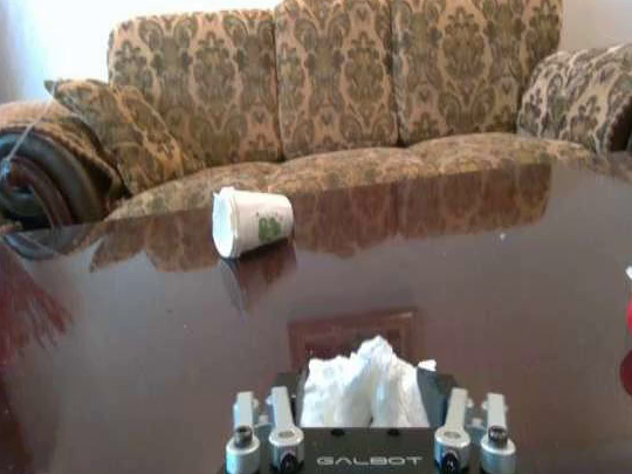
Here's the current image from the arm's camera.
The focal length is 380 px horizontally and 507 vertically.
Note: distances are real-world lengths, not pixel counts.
point x=45, y=76 to point x=224, y=119 straight line: 1.04 m
distance to point x=224, y=119 minus distance to point x=583, y=145: 0.50 m
point x=179, y=193 depth beyond point x=283, y=214: 0.68 m
est. distance point x=571, y=42 to point x=283, y=214: 2.05 m
est. distance point x=583, y=145 to point x=179, y=193: 1.29 m
point x=45, y=76 depth value: 2.01 m
